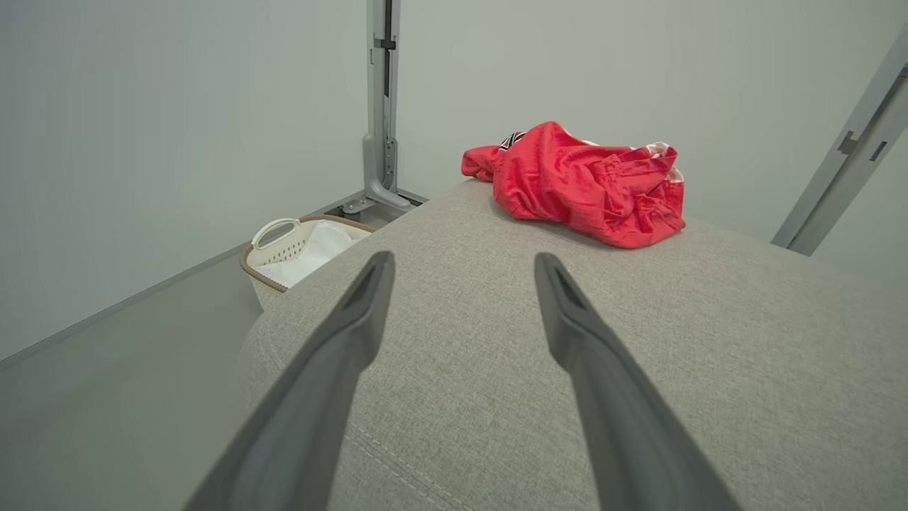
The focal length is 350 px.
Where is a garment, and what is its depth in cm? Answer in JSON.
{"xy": [582, 185], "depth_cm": 37.8}
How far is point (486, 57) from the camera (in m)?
0.82
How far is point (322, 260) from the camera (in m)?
0.78
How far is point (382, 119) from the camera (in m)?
0.98
